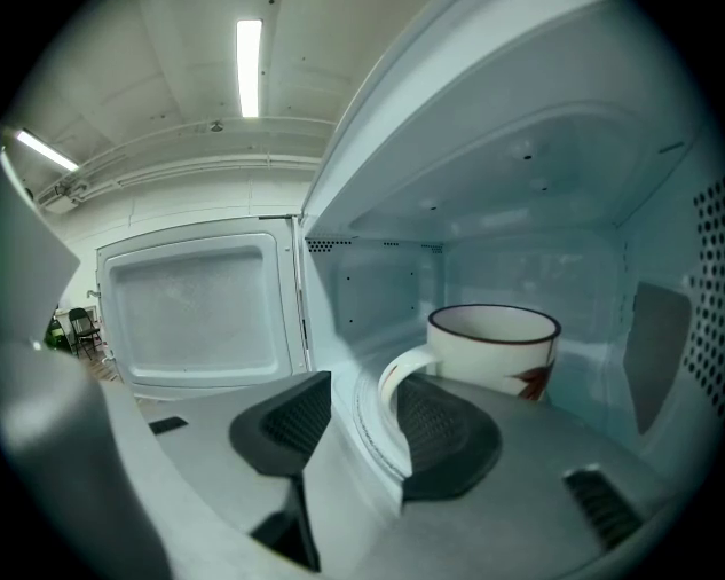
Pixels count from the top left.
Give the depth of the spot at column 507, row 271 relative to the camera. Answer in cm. 21.7 cm
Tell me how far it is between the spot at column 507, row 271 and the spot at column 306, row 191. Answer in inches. 125.9 in
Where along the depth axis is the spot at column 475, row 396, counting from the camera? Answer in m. 0.065 m
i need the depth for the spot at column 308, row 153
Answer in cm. 233.6 cm
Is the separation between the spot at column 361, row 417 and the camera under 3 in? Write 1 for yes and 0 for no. 0
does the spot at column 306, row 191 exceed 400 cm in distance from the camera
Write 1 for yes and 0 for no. 0
